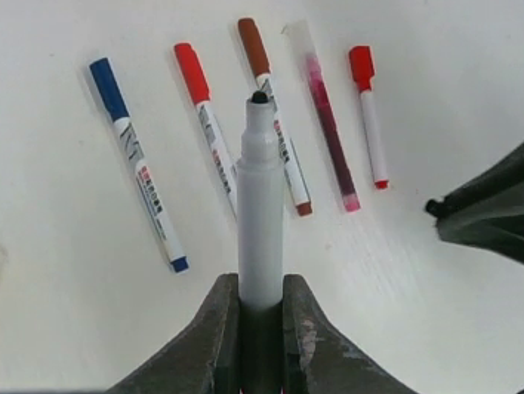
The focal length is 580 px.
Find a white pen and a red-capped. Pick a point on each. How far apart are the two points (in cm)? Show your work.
White pen: at (259, 215), depth ≈ 10.8 cm
Red-capped: at (188, 59), depth ≈ 37.2 cm
Gap across the image ≈ 11.1 cm
Depth gap = 37.2 - 10.8 = 26.4 cm
Total distance = √(gap across the image² + depth gap²) = √(11.1² + 26.4²) = 28.6 cm
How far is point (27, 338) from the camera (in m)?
0.313
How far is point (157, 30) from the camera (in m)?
0.380
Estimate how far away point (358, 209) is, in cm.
40.1
